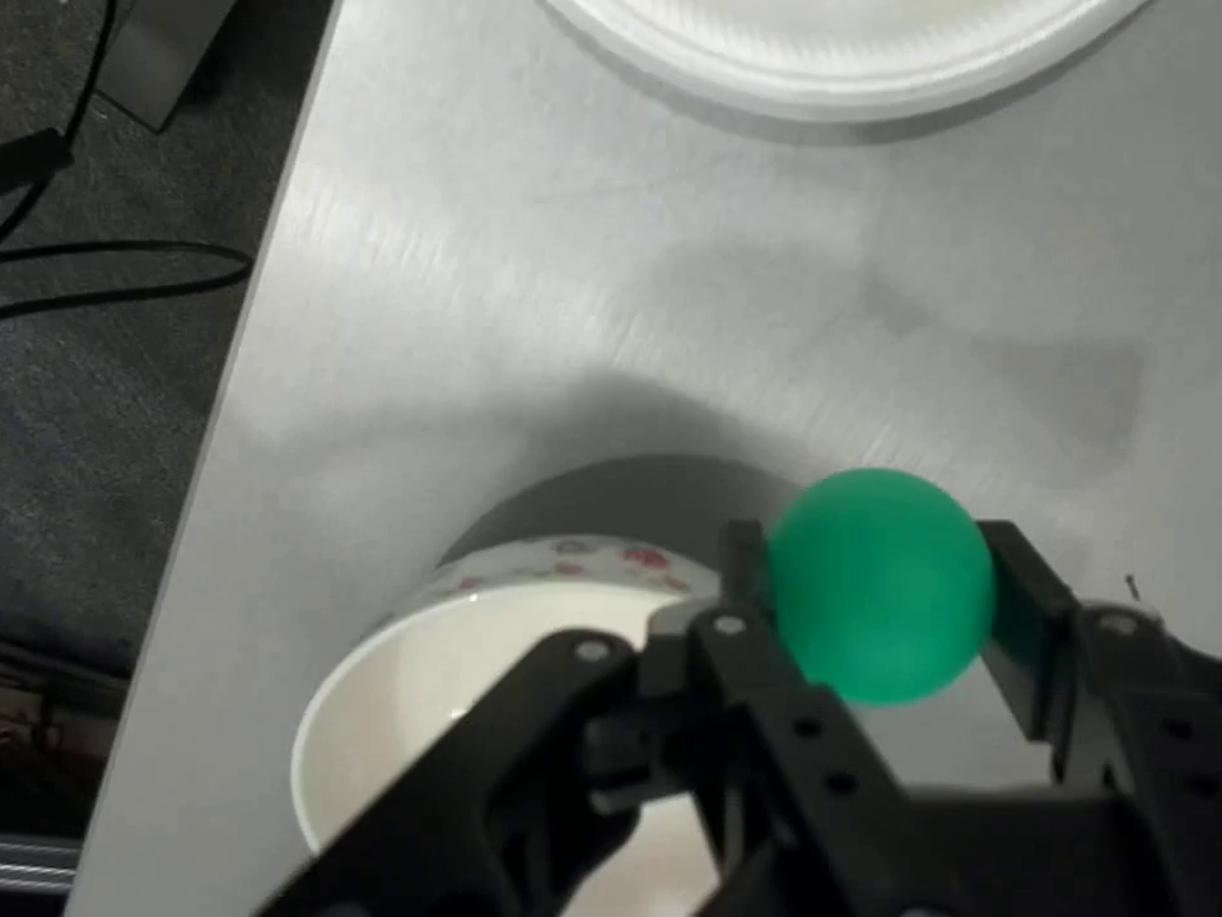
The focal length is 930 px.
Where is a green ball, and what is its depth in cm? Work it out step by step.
Position in the image: (875, 552)
Opposite edges: (871, 469), (893, 702)
Apparent size = sqrt((893 - 871)^2 + (702 - 469)^2) = 234 px
True size: about 4.1 cm
Distance = focal length * true size / apparent size = 930 * 4.1 / 234 = 16.3 cm
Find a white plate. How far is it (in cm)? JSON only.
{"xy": [791, 59], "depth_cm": 24.7}
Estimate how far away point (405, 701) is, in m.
0.33
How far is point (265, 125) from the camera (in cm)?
102.0
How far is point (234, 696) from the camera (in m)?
0.37
